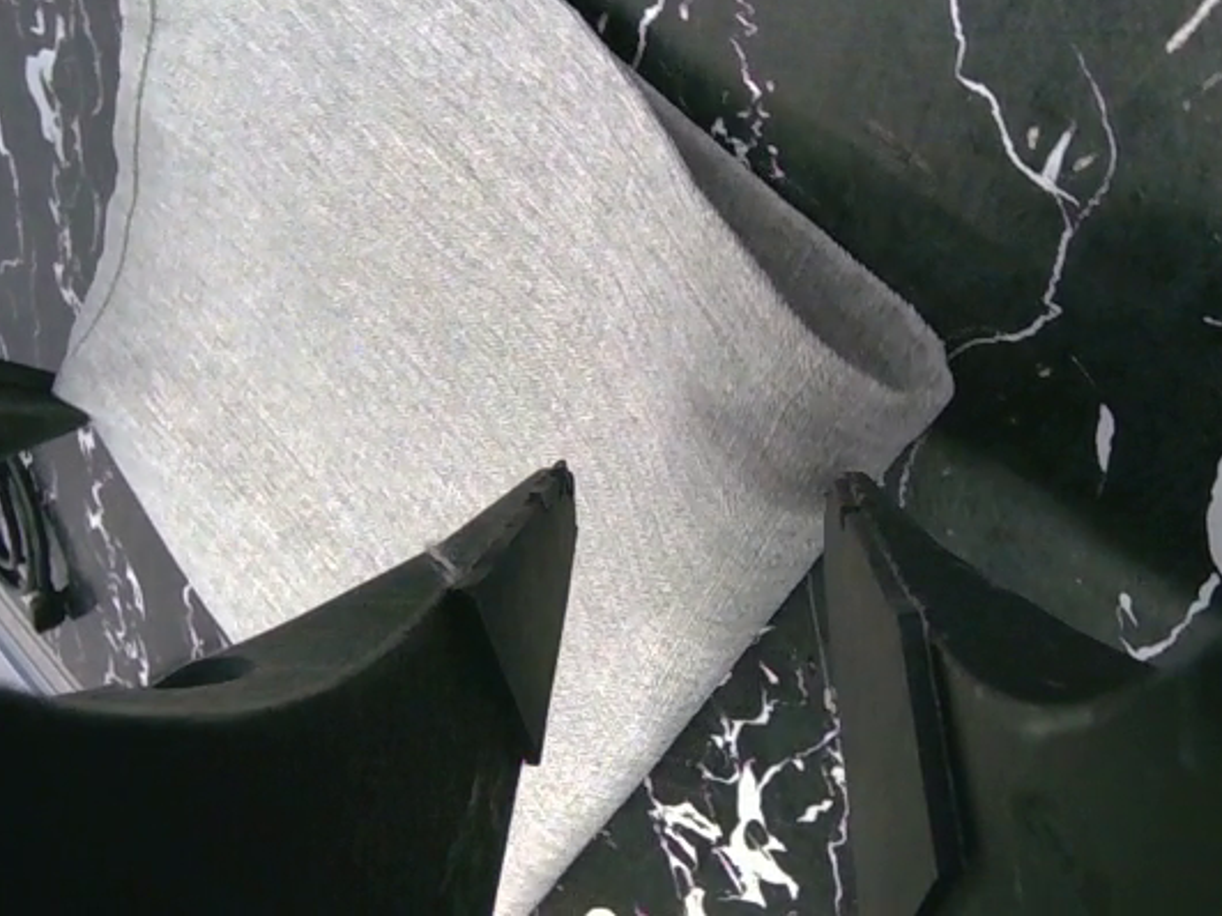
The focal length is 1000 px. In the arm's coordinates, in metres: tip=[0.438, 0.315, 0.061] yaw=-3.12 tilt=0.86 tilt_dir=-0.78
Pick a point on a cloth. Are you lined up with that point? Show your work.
Cloth: pixel (438, 293)
Going straight down, the gripper lands at: (812, 432)
Offset right in the picture ≈ -0.108 m
Offset up in the picture ≈ 0.010 m
Picture right, in the arm's axes = (cos(yaw), sin(yaw)) = (cos(-3.12), sin(-3.12)) = (-1.000, -0.022)
Picture up, in the arm's axes = (-sin(yaw), cos(yaw)) = (0.022, -1.000)
Move = offset right × picture right + offset up × picture up = -0.108 × (-1.000, -0.022) + 0.010 × (0.022, -1.000) = (0.108, -0.008) m
Target = tip + move = (0.438, 0.315) + (0.108, -0.008) = (0.546, 0.307) m
Length of the move = √(0.108² + (-0.008)²) = 0.108 m
Lined up (within 0.02 m)? 0.108 ≥ 0.02, so no
